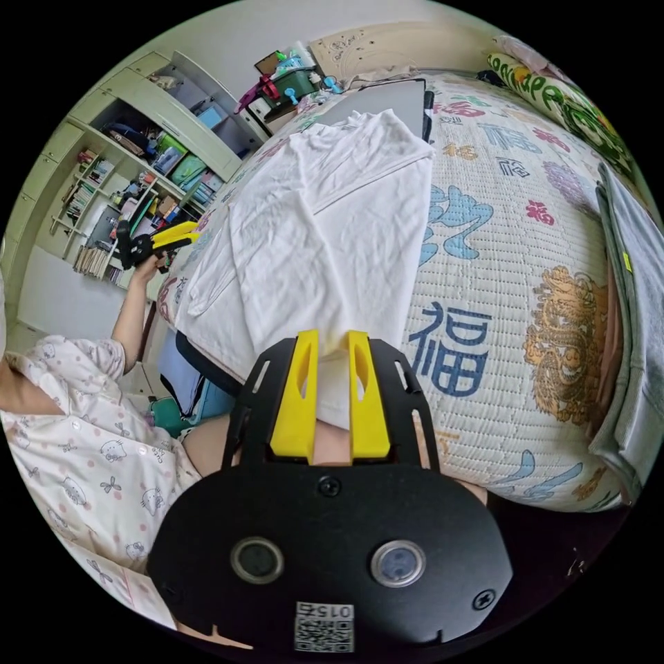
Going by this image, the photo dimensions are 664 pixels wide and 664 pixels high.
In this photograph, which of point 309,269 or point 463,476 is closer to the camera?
point 463,476

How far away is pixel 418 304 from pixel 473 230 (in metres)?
0.202

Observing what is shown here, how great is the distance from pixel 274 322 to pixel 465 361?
1.152 feet

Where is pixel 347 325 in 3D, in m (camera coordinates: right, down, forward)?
(0.024, -0.024, 0.321)

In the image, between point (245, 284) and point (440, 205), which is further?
point (245, 284)

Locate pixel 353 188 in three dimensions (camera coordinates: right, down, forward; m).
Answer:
(0.049, -0.373, 0.400)

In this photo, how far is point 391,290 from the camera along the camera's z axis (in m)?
0.305

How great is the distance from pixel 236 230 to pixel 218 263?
133 millimetres

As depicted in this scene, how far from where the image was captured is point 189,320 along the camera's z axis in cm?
59.9

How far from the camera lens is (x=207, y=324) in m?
0.535

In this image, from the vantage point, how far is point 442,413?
25.3 cm

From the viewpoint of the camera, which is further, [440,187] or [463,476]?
[440,187]

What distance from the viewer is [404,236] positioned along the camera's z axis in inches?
12.35

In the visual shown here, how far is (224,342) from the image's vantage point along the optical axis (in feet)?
1.566

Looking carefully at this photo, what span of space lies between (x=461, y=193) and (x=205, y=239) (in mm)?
1145

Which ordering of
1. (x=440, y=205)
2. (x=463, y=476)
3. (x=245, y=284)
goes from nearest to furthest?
(x=463, y=476), (x=440, y=205), (x=245, y=284)

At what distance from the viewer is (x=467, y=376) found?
0.817 feet

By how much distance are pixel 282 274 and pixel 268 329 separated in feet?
0.420

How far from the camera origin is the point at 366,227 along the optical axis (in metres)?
0.355

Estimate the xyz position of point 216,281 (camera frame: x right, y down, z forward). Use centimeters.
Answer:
(-38.4, -19.3, 56.2)

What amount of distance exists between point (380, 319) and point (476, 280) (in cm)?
18.3

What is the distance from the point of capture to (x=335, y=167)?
1.487ft

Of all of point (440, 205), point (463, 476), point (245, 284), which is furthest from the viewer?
point (245, 284)
